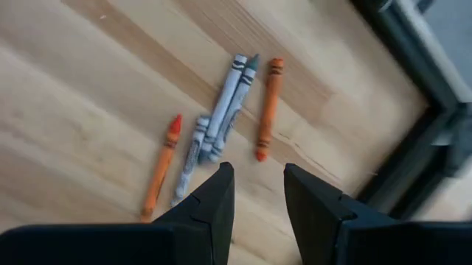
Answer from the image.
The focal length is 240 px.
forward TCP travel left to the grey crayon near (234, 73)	9.0 centimeters
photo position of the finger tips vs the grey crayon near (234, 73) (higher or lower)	Lower
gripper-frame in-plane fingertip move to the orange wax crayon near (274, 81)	Right 1.6 centimeters, up 2.7 centimeters
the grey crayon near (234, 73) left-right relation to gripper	Left
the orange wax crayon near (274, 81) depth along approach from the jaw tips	9.7 centimeters
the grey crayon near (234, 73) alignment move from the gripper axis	Left 1.5 centimeters, up 3.4 centimeters
